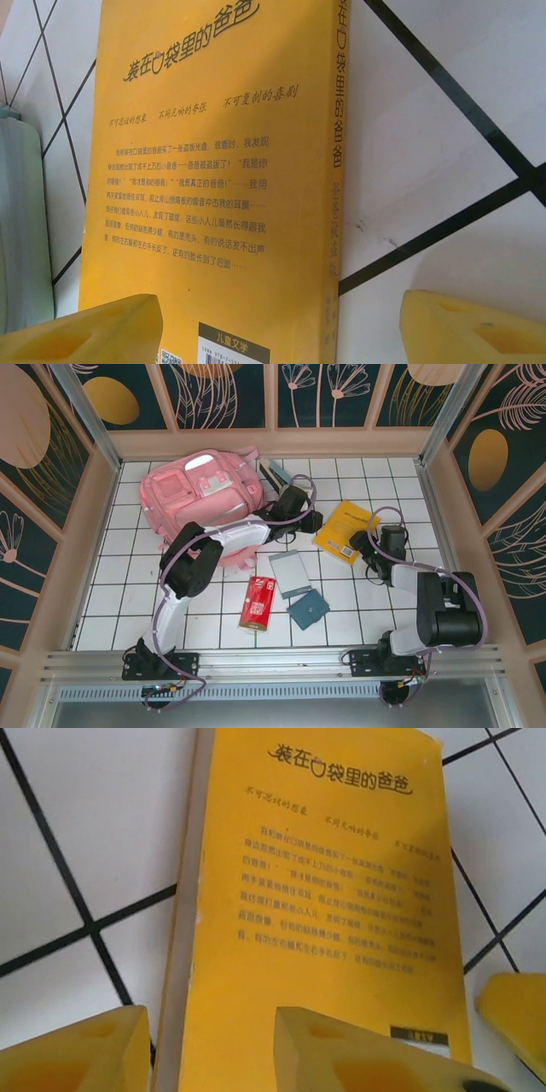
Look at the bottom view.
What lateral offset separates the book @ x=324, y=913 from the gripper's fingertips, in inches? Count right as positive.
+1.8

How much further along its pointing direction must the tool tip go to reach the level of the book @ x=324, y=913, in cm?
9.4

